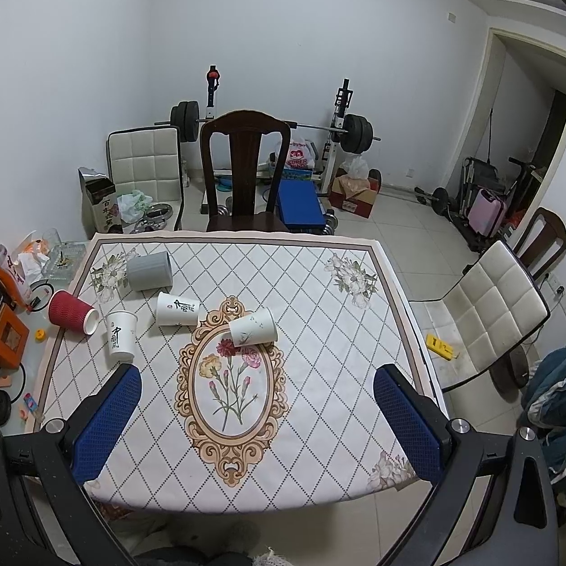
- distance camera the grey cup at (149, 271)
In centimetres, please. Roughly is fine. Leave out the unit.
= 61
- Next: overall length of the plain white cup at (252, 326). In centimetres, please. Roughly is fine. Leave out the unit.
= 9
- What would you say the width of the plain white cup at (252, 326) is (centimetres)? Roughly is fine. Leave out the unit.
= 6
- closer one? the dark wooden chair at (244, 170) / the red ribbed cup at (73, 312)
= red ribbed cup
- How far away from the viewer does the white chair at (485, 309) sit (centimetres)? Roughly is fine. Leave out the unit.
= 86
